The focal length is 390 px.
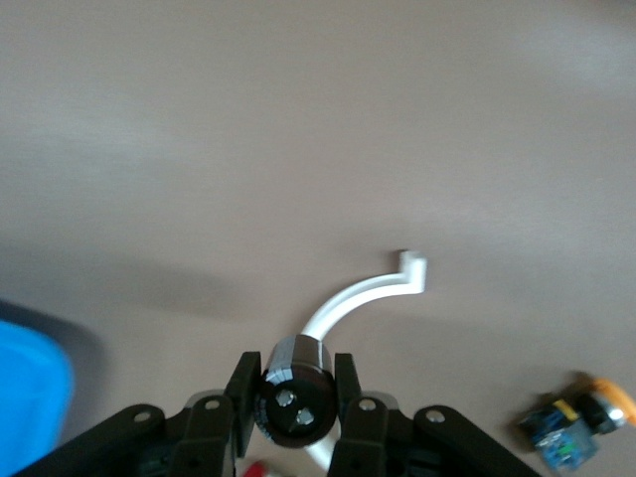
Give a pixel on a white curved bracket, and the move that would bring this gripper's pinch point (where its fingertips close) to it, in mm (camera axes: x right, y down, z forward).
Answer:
(362, 294), offset (39, -27, 101)

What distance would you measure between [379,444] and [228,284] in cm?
20.8

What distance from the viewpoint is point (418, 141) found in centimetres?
28.2

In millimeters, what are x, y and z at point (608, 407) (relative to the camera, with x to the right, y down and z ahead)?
(217, 124, 288)

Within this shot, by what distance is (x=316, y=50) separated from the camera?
0.271 meters

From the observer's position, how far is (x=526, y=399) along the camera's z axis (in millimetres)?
310

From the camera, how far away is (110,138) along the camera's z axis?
26.8 cm

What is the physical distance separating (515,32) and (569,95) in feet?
0.207

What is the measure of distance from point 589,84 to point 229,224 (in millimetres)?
289

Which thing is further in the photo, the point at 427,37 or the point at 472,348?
the point at 472,348

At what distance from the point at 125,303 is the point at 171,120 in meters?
0.136

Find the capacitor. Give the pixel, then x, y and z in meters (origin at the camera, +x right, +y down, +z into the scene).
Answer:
[294,395], at (-0.009, 0.053, 0.133)

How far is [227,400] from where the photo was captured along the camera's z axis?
11.9 cm

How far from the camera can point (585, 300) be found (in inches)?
11.98

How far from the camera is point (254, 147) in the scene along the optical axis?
0.275 m

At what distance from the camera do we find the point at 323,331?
0.266m

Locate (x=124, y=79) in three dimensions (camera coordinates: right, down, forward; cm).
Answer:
(-13.6, -11.3, 26.5)

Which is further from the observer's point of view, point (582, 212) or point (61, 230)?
point (582, 212)
